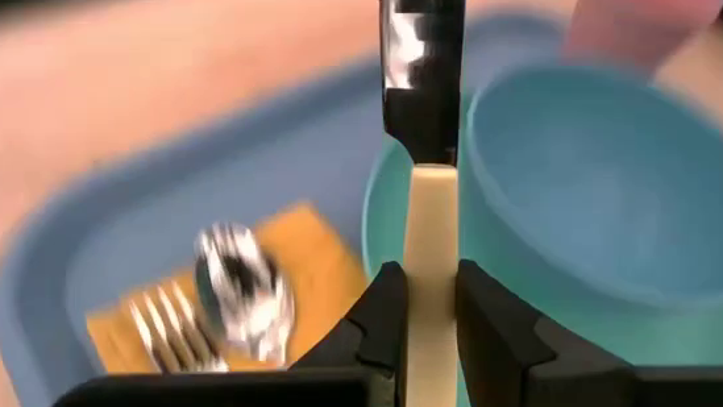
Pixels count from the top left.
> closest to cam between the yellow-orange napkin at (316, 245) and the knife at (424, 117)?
the knife
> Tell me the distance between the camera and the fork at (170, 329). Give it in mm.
around 200 millimeters
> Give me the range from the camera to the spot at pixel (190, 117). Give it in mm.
around 291 millimeters
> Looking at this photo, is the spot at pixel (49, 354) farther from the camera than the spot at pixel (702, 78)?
nope
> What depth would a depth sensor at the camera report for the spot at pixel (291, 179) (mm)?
around 271 millimeters
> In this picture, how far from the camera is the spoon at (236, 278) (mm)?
around 211 millimeters
